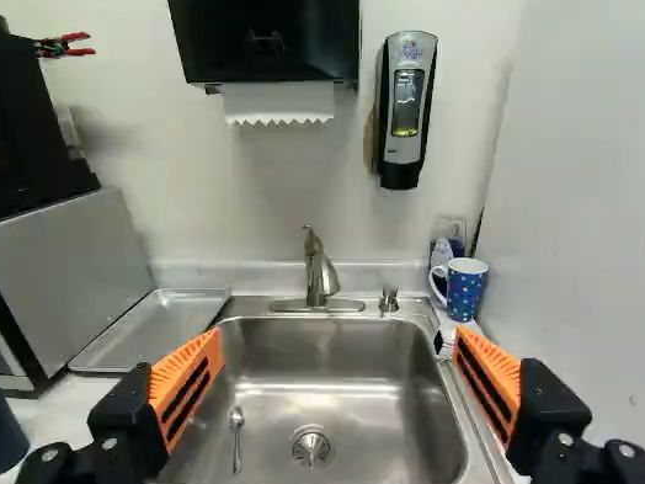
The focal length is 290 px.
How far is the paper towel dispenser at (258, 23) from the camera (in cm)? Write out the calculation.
Real span ≈ 26.4 cm
Endpoints: (172, 23), (358, 23)
Apparent span = 358 − 172 = 186 px
Depth = focal length × real span / apparent span = 290 × 26.4 / 186 = 41.2 cm
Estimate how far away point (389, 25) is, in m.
0.557
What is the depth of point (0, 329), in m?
0.425
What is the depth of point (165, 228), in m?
0.786
